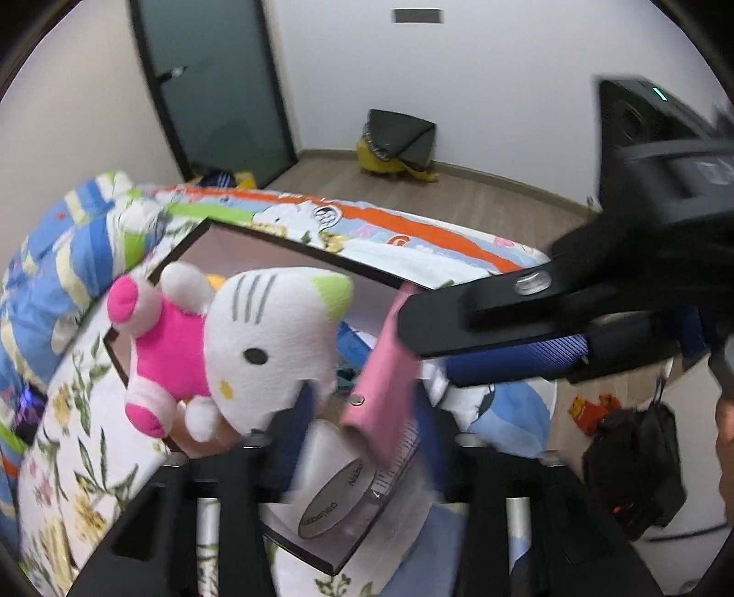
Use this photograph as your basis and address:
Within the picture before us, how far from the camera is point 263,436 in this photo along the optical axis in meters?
0.081

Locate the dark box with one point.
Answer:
(317,559)

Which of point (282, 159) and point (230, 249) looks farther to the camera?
point (282, 159)

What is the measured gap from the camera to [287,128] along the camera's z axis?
1569 millimetres

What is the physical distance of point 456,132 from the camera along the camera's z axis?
128.8 centimetres

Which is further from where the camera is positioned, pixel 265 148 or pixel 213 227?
pixel 265 148

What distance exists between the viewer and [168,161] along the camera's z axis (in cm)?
95.7

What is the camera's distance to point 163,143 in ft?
2.901

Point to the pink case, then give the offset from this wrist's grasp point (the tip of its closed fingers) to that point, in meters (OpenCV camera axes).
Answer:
(386, 366), offset (0.010, -0.010, 0.000)

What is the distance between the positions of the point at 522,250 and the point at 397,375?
0.408 metres

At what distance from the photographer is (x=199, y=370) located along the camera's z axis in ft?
0.539

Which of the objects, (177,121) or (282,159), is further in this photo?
(282,159)

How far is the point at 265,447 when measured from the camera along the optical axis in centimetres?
7.4

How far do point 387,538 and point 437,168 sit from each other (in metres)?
1.744

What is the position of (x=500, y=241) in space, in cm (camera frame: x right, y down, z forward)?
(23.8, -12.6, 44.4)

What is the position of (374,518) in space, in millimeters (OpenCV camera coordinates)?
(5, 116, 130)

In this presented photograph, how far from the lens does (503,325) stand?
0.209 ft

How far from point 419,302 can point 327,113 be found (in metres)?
1.931

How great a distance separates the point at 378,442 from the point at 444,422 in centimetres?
4.1
